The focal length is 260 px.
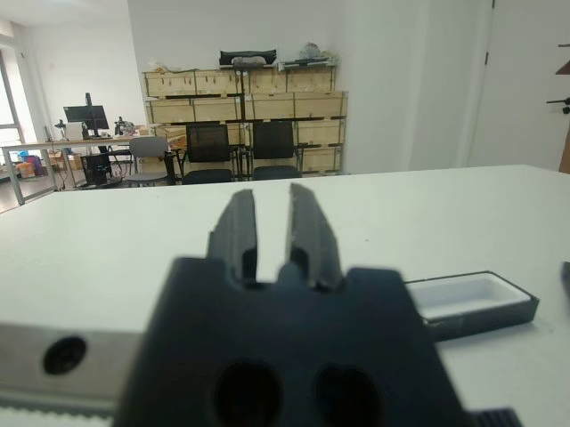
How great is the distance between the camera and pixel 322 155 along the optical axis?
9.805 ft

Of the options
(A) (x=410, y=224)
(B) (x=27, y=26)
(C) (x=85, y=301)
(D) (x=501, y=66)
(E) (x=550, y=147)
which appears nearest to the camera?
(C) (x=85, y=301)

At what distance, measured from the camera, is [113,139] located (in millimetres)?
2935

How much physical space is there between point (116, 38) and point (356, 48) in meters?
3.21

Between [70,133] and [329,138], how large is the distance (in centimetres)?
312.5

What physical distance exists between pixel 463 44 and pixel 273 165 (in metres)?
2.02

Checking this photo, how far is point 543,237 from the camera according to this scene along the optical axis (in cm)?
34.3

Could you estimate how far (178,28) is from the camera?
9.096ft

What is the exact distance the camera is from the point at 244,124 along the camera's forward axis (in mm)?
2802

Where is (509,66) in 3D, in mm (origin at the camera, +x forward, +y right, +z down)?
(1968, 1860, -1150)

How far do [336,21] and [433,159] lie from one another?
175.6 cm

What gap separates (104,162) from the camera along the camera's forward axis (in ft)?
11.24

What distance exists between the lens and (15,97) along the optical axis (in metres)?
3.79

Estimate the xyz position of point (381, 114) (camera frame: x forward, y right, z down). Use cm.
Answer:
(267.9, 114.5, -102.6)

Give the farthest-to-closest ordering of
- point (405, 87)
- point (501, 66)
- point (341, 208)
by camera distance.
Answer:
point (405, 87) → point (501, 66) → point (341, 208)

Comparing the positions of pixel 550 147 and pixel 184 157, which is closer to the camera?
pixel 550 147

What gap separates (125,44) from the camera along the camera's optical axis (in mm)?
3568

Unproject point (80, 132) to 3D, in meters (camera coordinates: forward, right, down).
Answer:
(3.217, -2.320, -1.018)

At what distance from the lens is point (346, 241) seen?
14.11 inches

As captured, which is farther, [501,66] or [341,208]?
[501,66]

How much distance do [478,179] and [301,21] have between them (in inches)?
116.31

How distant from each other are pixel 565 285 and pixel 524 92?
2480 millimetres

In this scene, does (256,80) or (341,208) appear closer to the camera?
(341,208)
